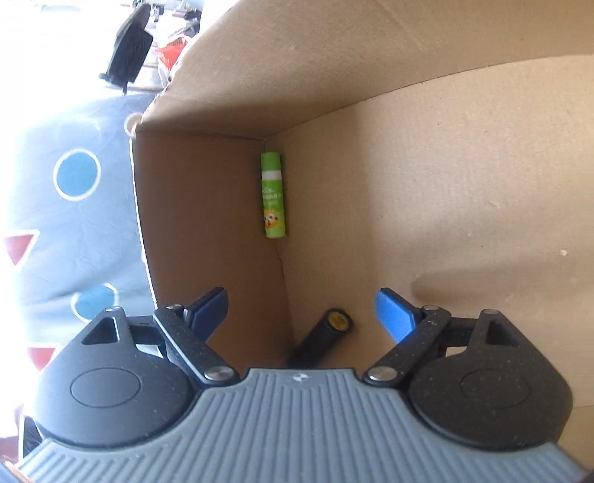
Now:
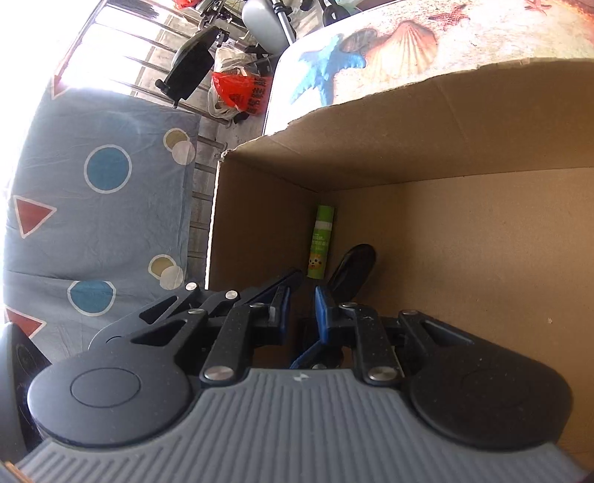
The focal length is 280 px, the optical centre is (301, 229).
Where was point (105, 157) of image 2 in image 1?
[72, 164]
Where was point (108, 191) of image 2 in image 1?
[84, 196]
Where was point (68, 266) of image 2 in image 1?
[66, 282]
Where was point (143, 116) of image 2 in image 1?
[98, 112]
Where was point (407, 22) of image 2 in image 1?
out of view
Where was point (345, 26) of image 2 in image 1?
out of view
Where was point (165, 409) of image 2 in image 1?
on the gripper
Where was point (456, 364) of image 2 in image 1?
on the gripper
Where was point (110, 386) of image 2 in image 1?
on the gripper
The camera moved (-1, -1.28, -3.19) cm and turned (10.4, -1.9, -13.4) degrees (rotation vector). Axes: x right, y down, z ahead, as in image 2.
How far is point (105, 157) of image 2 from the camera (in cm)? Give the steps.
Match in image 1: (72, 164)
Lens distortion: too large to triangulate
Depth ≈ 99.3 cm
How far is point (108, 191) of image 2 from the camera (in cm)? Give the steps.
Match in image 1: (84, 196)
Lens distortion: too large to triangulate
Depth ≈ 101.3 cm
